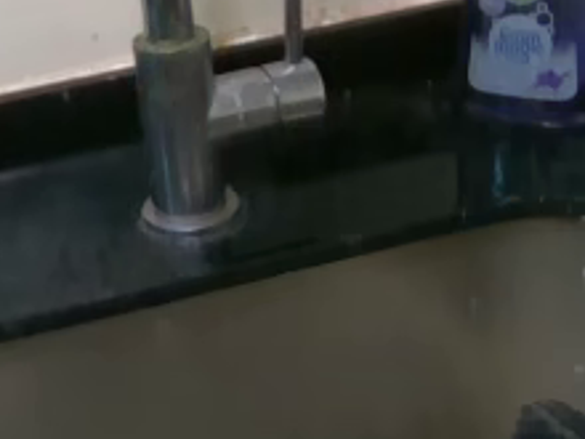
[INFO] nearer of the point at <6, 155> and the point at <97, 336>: the point at <97, 336>
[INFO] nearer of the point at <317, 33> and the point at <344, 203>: the point at <344, 203>
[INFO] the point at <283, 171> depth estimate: 497 millimetres
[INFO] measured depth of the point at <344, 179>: 487 millimetres
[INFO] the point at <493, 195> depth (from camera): 473 millimetres
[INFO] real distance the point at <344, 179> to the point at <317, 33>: 118 millimetres
